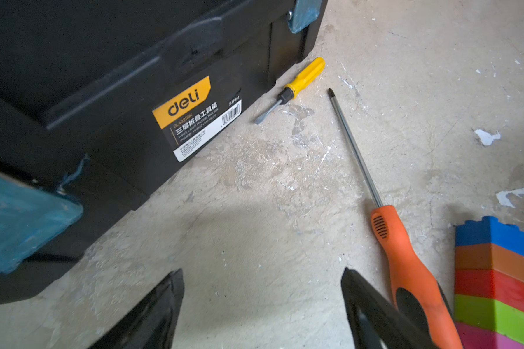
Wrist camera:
**Question:** If the camera had to dodge the orange-handled screwdriver at (419, 301), which way should it dodge, right or left?
**Answer:** Left.

**Question:** Would turning the camera left swing it toward or away from the black toolbox at (120, 82)?
**Answer:** Toward.

**Question:** If a level laser beam moves upward across the image from its bottom, which of the orange-handled screwdriver at (419, 301) or the blue brick at (486, 231) does it cross first?
**Answer:** The orange-handled screwdriver.

**Question:** To tow the orange-handled screwdriver at (419, 301) farther from the yellow-handled screwdriver at (311, 72), which way should the robot drag it, left or right?
**Answer:** Right.

**Question:** Trimming the image from the top edge downward, which of the blue brick at (486, 231) or the orange-handled screwdriver at (419, 301) stays visible longer?
**Answer:** The orange-handled screwdriver.

